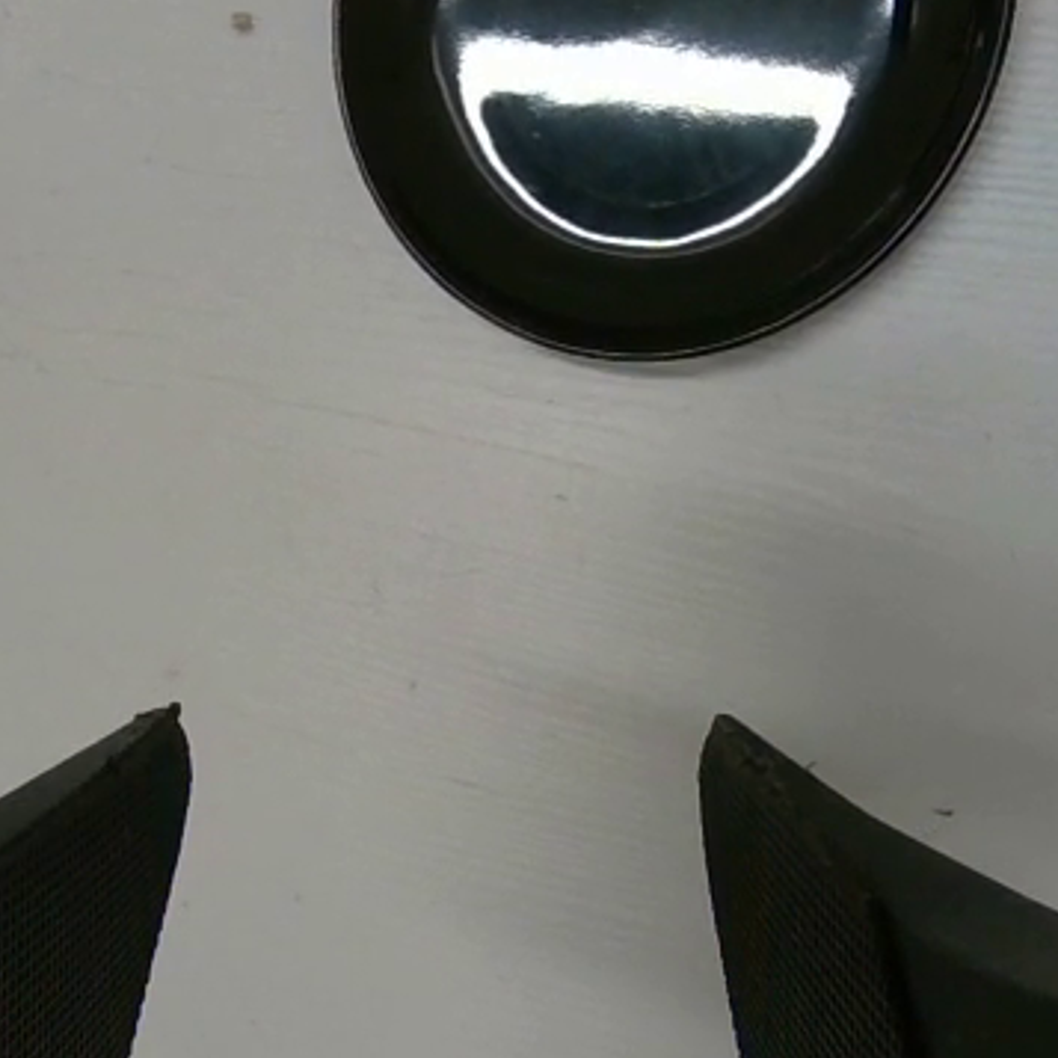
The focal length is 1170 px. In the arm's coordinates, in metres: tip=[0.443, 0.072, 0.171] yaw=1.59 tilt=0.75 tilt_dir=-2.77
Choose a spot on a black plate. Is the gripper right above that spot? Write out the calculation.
Black plate: pixel (650, 111)
Where the gripper would land: (656, 564)
Offset right in the image ~ -0.003 m
Offset up in the image ~ 0.108 m
Image right, in the arm's axes = (cos(yaw), sin(yaw)) = (cos(1.59), sin(1.59)) = (-0.019, 1.000)
Image up, in the arm's axes = (-sin(yaw), cos(yaw)) = (-1.000, -0.019)
Move = offset right * image right + offset up * image up = -0.003 * (-0.019, 1.000) + 0.108 * (-1.000, -0.019) = (-0.108, -0.005) m
Goal = tip + move = (0.443, 0.072) + (-0.108, -0.005) = (0.335, 0.067) m
Length of the move = sqrt((-0.108)**2 + (-0.005)**2) = 0.108 m
Lined up (within 0.02 m)? 0.108 >= 0.02, so no
